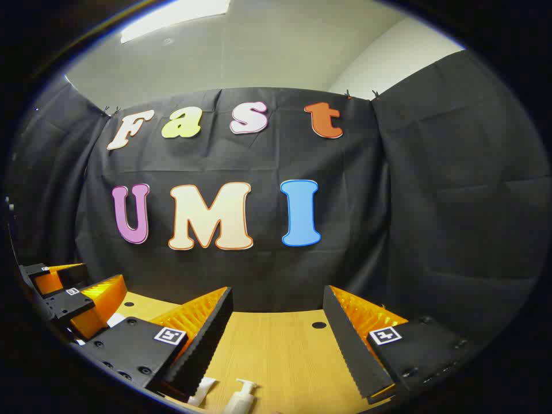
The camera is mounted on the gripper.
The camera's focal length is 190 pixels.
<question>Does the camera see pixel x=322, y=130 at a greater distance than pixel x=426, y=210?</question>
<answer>Yes</answer>
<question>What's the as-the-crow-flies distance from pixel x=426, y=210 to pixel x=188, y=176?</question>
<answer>1078 millimetres</answer>
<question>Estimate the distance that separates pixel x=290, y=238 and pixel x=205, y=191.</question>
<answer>432 millimetres</answer>
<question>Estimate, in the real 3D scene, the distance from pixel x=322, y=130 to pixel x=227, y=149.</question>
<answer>497 millimetres</answer>
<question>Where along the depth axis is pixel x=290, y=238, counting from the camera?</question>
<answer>763 millimetres</answer>
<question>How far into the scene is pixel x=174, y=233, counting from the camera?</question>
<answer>700 millimetres</answer>
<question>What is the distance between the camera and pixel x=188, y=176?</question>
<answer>747 millimetres</answer>
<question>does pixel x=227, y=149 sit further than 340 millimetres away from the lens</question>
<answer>Yes</answer>
